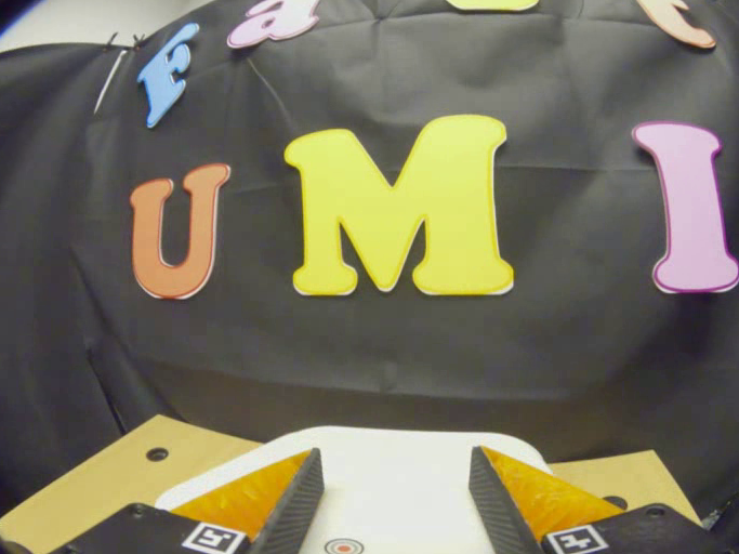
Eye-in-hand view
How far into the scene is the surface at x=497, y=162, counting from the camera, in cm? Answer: 46cm
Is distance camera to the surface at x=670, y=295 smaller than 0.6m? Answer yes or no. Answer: yes
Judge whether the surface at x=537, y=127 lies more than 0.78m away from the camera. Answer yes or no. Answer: no
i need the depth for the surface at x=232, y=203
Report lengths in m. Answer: 0.62m
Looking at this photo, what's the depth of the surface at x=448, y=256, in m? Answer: 0.50m
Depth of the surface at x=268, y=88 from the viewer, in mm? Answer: 571mm
